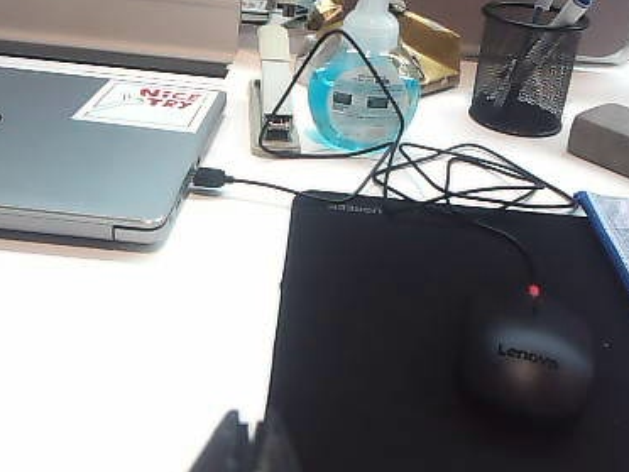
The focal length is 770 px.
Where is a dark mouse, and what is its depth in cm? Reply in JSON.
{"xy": [528, 357], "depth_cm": 34.5}
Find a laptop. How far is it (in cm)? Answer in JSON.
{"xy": [43, 151], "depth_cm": 50.5}
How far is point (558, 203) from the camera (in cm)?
55.1
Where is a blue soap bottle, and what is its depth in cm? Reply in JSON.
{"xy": [352, 109], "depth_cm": 58.6}
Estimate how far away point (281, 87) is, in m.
0.61
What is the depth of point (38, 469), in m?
0.30
